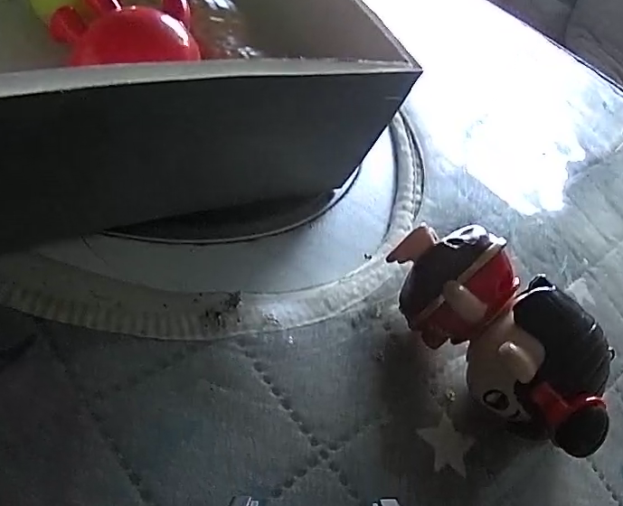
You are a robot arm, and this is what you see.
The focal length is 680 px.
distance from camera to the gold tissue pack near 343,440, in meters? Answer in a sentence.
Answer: No gold tissue pack in view, so I can't say.
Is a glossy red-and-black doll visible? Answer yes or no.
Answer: yes
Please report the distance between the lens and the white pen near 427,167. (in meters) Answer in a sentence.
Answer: I don't see a white pen.
